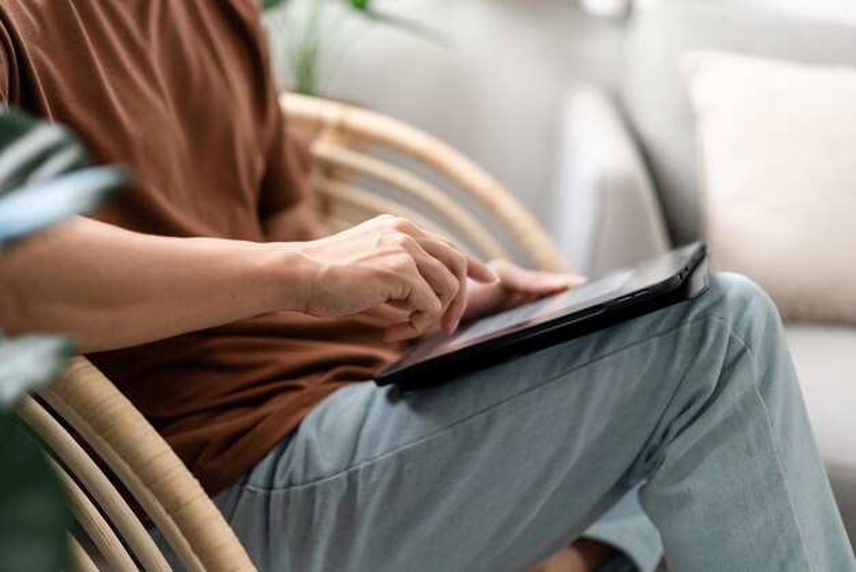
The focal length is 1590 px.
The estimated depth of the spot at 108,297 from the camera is 94.2 centimeters.
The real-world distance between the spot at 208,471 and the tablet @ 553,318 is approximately 25.9 centimeters.
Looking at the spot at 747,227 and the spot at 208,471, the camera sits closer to the spot at 208,471.
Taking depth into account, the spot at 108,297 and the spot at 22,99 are 17.9 centimeters apart.
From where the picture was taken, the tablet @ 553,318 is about 104.9 centimeters away.
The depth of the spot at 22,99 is 104.1 centimeters.
